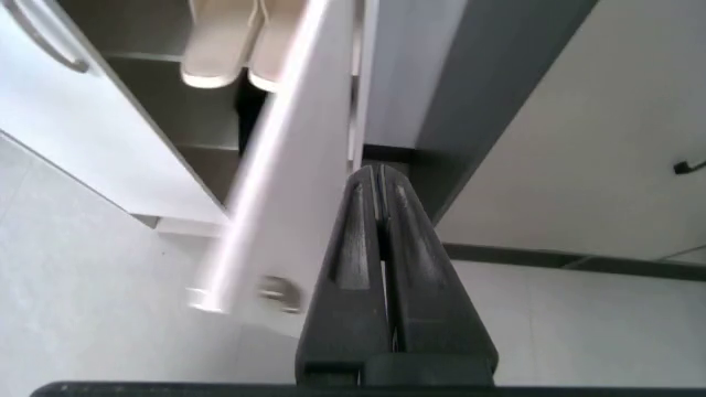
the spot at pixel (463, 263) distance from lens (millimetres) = 1129
